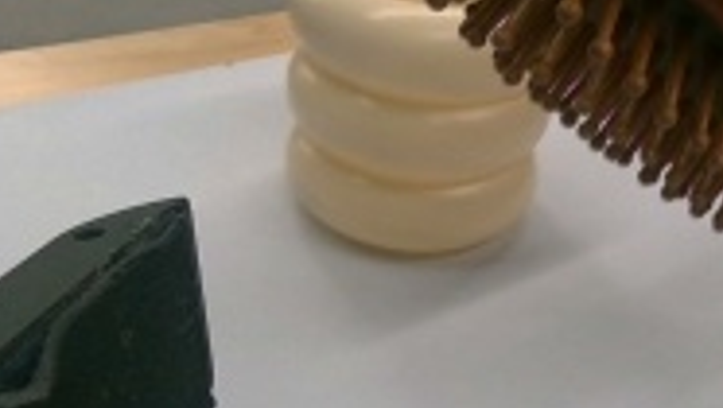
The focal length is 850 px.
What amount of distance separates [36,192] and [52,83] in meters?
0.14

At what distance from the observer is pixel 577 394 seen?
27.4 cm

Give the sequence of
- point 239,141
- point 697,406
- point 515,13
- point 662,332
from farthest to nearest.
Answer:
1. point 239,141
2. point 662,332
3. point 697,406
4. point 515,13

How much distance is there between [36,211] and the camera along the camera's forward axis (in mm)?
349

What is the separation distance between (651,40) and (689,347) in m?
0.21

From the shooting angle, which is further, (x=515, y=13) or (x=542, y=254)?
(x=542, y=254)

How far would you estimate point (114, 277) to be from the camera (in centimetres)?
8.0

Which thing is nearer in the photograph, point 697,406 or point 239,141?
point 697,406

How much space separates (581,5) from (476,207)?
0.22 m

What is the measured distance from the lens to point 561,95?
0.385 ft

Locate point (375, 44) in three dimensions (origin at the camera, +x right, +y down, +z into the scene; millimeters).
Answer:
(6, -53, 286)

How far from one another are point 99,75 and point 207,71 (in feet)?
0.21

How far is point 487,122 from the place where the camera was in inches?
11.98

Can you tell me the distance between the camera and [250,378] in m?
0.28

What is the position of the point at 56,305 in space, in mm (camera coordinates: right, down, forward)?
(-24, 8, 74)

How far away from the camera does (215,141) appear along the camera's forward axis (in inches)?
15.74

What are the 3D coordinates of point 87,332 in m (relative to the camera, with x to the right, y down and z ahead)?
(-0.022, 0.011, 0.075)

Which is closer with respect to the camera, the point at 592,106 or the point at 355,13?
the point at 592,106

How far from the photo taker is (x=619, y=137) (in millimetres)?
121

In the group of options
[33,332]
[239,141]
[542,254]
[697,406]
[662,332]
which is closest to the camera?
[33,332]

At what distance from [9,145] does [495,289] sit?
21.5cm

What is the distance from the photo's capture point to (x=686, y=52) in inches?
4.43
